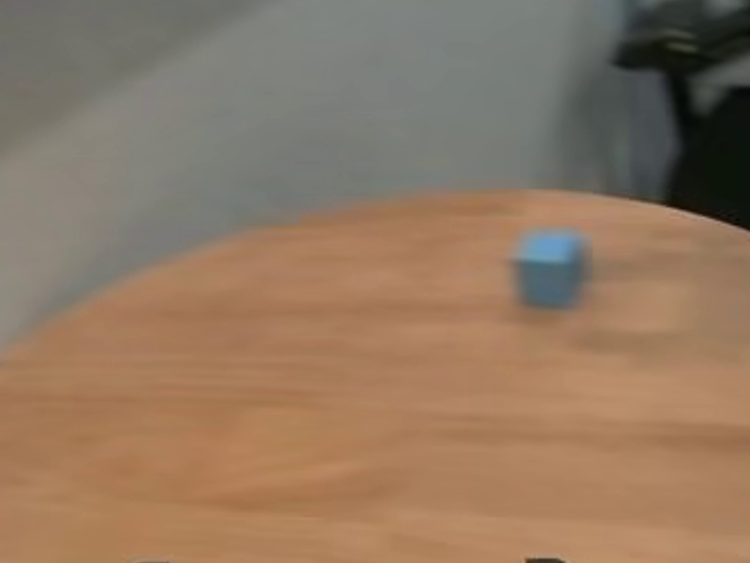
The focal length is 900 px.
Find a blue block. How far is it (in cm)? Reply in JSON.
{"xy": [552, 260], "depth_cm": 46.9}
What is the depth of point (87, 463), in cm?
49.6
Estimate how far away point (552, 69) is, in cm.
121.3
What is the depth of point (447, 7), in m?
1.000
